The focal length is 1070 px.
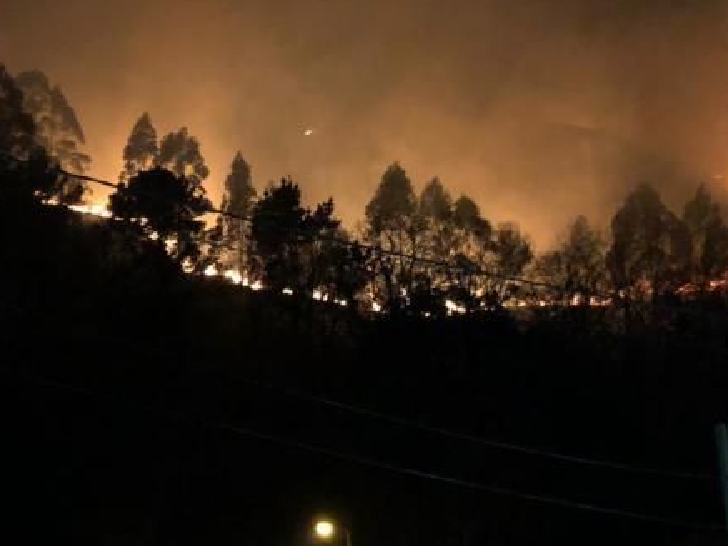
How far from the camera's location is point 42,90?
5384 cm

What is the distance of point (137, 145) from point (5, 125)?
1442 cm

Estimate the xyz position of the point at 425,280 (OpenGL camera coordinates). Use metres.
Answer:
(2.58, -0.26, -46.64)

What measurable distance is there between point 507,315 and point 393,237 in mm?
8241

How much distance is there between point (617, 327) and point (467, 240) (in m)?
8.34

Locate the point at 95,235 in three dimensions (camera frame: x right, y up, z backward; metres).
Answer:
(-10.02, 1.40, -39.41)

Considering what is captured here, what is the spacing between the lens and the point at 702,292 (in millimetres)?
49291

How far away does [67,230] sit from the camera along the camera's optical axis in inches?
1447

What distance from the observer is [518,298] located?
156 ft

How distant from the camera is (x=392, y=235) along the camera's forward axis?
170ft

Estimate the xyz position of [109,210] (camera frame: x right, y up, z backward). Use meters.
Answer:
(-9.74, 2.38, -40.26)

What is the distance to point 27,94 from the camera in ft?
174

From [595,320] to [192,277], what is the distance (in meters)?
17.1

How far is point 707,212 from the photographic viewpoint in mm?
70226

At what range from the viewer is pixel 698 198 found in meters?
70.7

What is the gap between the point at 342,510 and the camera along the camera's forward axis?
37847 millimetres
